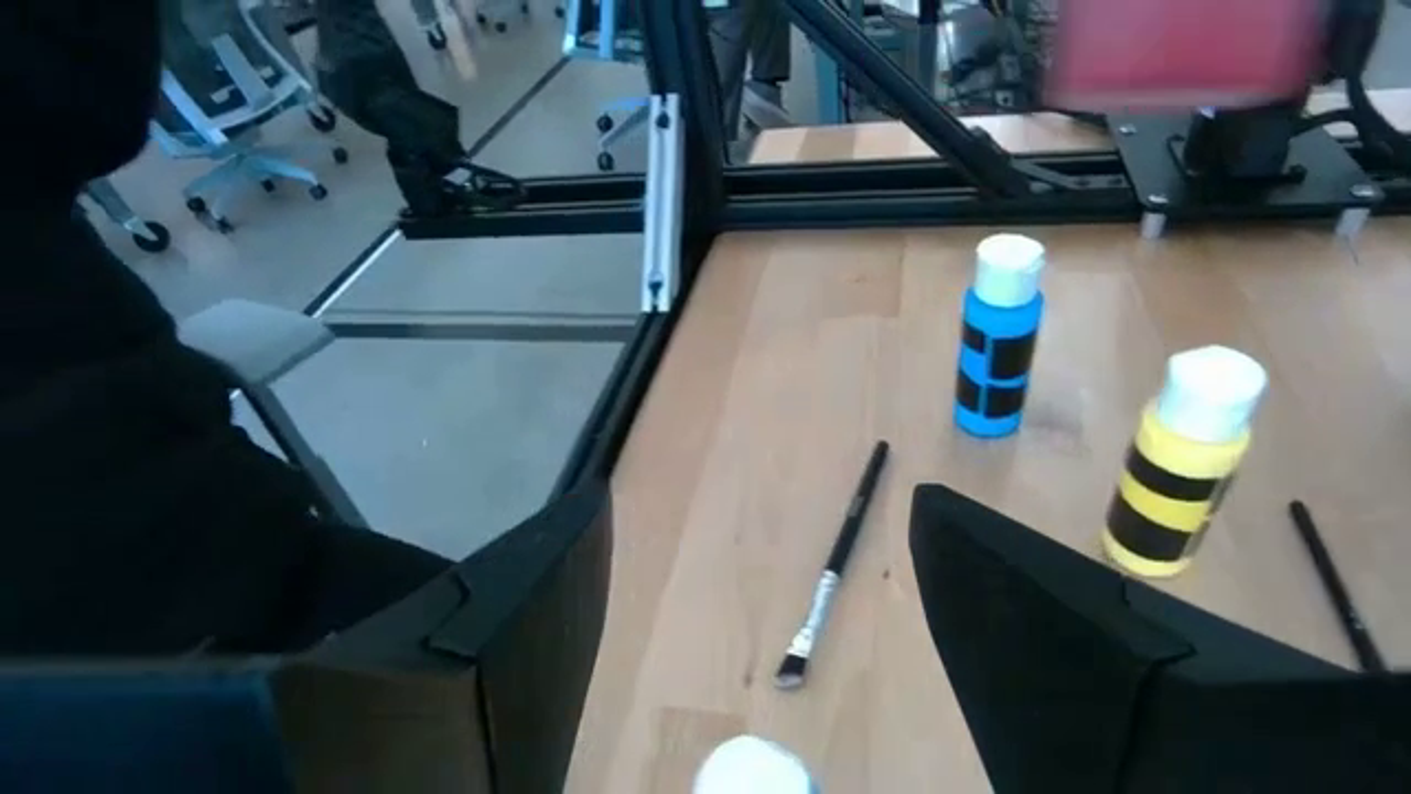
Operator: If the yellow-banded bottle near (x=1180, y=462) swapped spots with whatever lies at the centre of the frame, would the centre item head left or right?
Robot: Right.
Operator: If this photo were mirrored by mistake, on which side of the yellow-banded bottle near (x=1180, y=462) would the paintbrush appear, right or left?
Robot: Right.
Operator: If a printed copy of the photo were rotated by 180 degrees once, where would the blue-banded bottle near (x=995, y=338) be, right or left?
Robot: Left.
